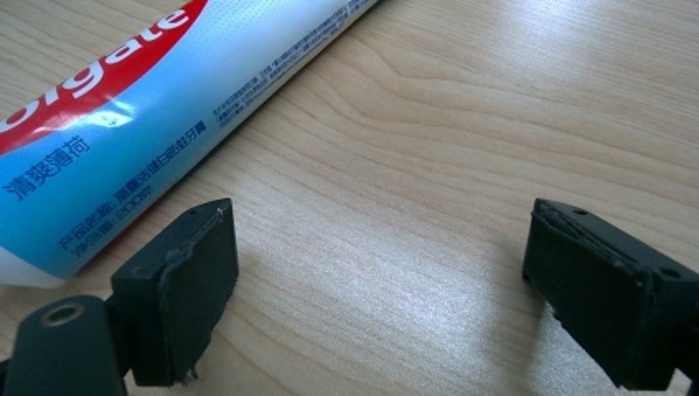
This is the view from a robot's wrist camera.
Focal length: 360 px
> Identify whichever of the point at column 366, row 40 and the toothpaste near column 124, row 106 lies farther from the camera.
the point at column 366, row 40
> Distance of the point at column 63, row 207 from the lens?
8.4 cm
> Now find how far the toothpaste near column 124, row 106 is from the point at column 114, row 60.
1.6 cm
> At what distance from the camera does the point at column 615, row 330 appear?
6.1 cm
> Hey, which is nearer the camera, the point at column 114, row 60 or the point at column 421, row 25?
the point at column 114, row 60
